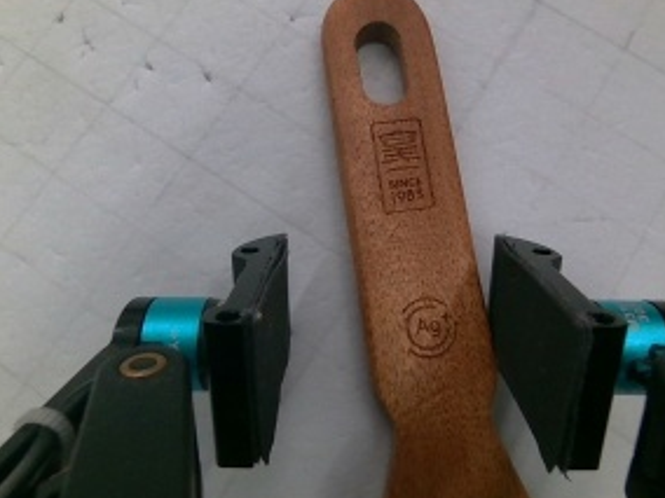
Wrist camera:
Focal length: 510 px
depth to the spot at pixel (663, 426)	6.1 cm
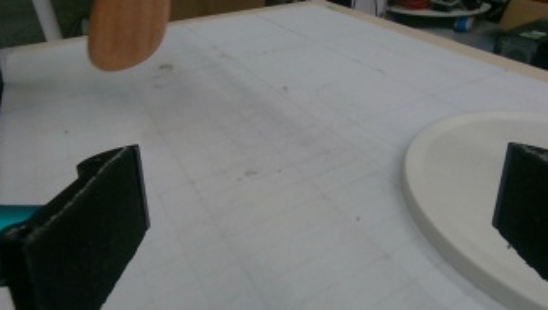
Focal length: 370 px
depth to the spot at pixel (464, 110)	33.6 cm
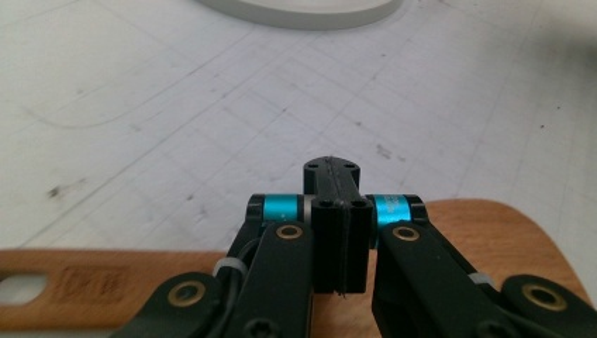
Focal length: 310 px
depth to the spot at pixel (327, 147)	15.5 cm
